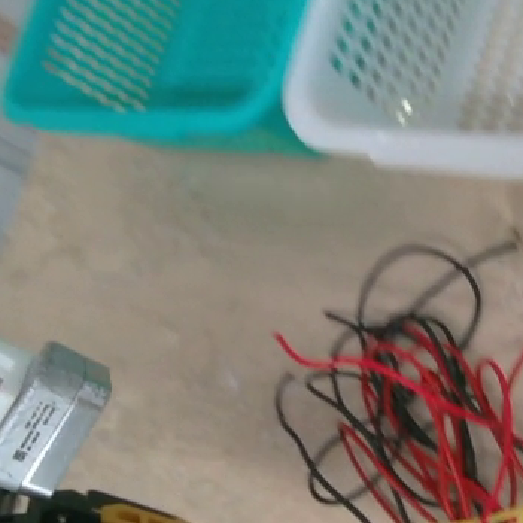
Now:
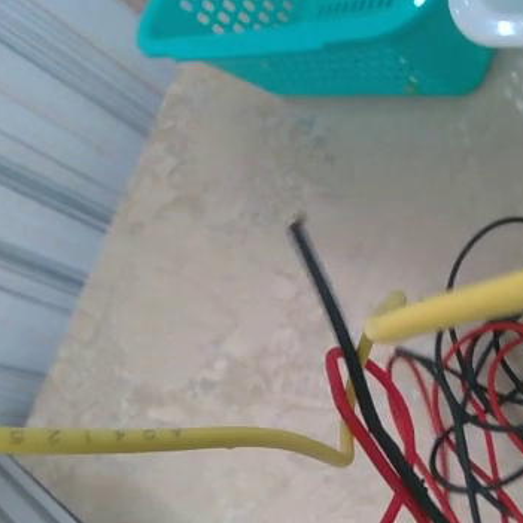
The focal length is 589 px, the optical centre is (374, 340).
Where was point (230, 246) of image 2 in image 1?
[115, 297]
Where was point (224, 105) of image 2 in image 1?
[100, 152]
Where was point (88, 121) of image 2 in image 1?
out of view
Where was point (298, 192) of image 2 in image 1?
[178, 245]
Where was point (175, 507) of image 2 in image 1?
out of view
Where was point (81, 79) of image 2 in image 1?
out of view
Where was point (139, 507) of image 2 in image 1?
out of view
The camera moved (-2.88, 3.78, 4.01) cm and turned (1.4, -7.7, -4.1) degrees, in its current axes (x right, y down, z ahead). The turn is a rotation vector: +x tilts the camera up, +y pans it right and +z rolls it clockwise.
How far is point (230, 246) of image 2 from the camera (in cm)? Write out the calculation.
Same point in image 1: (115, 297)
Lens distortion: small
Without the rotation = (115, 297) rotated by (-1.4, 7.7, 4.1) degrees = (208, 298)
Parallax in y = 298 - 246 = 52 px
Pixels from centre = 298 - 340 = -42 px
Depth = (focal length * move down - pixels from centre * move ahead) / parallax = (589 * 3.78 - (-42) * 4.01) / 52 = (2226.42 - (-168.42)) / 52 = 2394.84 / 52 = 46.1 cm
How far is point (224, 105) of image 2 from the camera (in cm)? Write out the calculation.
Same point in image 1: (100, 152)
Lens distortion: small
Without the rotation = (100, 152) rotated by (-1.4, 7.7, 4.1) degrees = (205, 161)
Parallax in y = 161 - 105 = 56 px
Pixels from centre = 161 - 340 = -179 px
Depth = (focal length * move down - pixels from centre * move ahead) / parallax = (589 * 3.78 - (-179) * 4.01) / 56 = (2226.42 - (-717.79)) / 56 = 2944.21 / 56 = 52.6 cm
